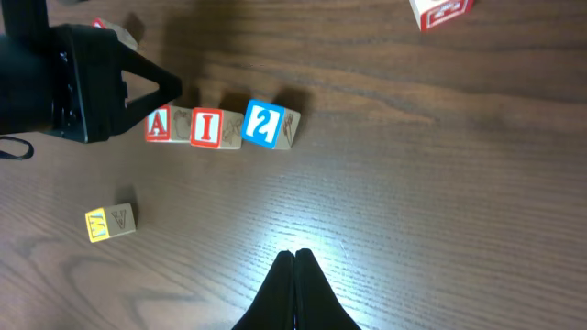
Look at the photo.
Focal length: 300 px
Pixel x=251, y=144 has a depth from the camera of 25.0 cm.
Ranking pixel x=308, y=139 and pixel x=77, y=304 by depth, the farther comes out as pixel x=77, y=304.
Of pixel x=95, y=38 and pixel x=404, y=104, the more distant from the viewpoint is pixel x=404, y=104.
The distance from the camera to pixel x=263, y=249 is 24.9 cm.
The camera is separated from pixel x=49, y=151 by 36.7 cm.
